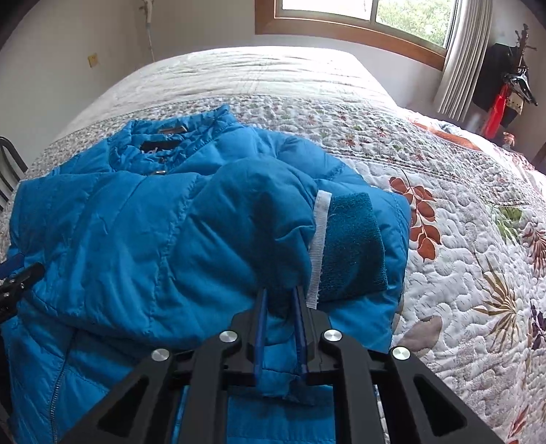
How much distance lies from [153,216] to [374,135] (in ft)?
0.916

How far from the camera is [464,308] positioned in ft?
0.429

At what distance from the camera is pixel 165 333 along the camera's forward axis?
0.095 metres

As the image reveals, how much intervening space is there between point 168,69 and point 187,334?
862 mm

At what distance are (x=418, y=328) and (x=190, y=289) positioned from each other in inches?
6.30

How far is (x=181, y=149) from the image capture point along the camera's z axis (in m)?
0.229

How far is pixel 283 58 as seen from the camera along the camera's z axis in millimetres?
558

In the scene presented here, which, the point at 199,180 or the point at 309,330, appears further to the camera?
the point at 199,180

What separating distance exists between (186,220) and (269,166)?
0.061 m

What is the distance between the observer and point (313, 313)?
0.284ft

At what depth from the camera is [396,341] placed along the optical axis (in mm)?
125

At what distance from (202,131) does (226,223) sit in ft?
0.561

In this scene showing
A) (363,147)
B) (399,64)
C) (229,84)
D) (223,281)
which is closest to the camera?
(223,281)

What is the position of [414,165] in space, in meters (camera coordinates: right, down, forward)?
(0.179, -0.076, 0.239)

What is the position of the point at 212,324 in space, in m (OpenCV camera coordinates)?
(-0.030, 0.051, 0.100)

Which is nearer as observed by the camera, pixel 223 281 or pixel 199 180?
pixel 223 281

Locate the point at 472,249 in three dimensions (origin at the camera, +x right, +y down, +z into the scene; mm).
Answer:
(211, 25, 165)

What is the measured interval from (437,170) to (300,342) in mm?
290

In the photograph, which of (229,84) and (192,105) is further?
(229,84)

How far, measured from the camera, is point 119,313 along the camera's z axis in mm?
97

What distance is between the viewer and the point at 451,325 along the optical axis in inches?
4.91

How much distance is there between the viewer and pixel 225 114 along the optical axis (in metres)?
0.250

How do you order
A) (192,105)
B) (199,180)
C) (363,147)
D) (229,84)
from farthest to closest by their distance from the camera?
(229,84)
(192,105)
(363,147)
(199,180)
